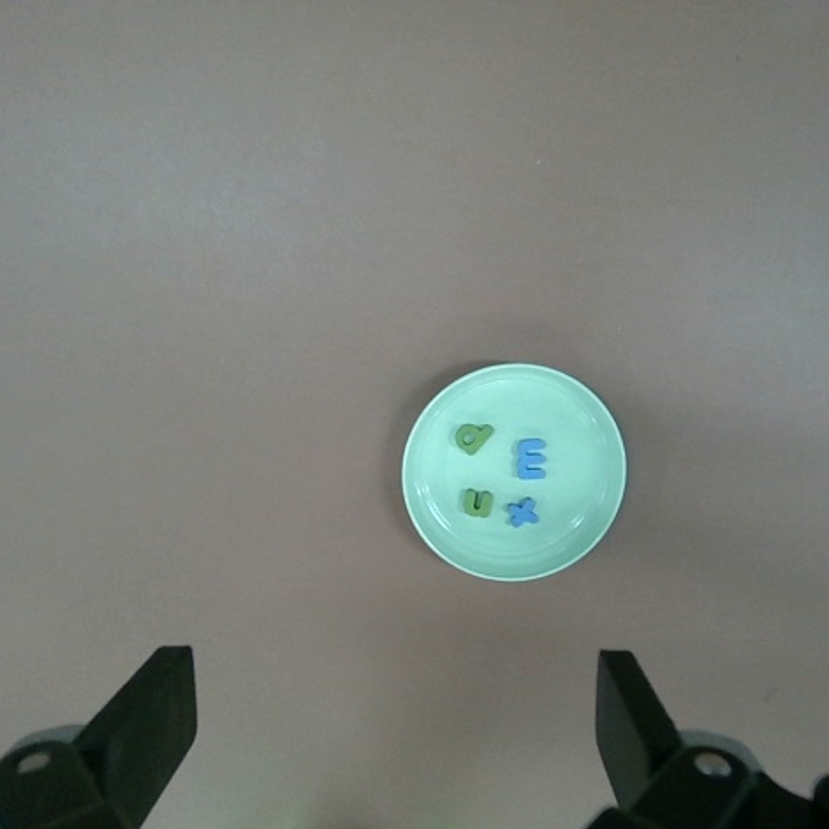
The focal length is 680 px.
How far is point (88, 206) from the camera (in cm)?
57.7
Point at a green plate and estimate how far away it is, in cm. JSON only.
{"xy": [513, 465], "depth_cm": 63.1}
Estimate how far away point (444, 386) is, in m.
0.619
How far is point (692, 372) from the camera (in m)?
0.625
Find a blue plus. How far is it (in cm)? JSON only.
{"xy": [521, 511], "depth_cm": 63.2}
